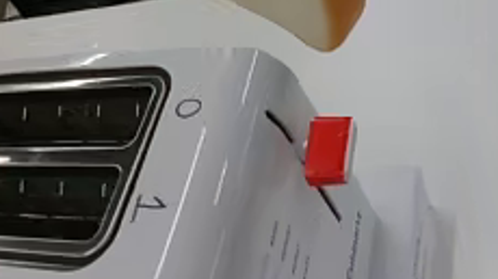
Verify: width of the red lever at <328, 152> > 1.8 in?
no
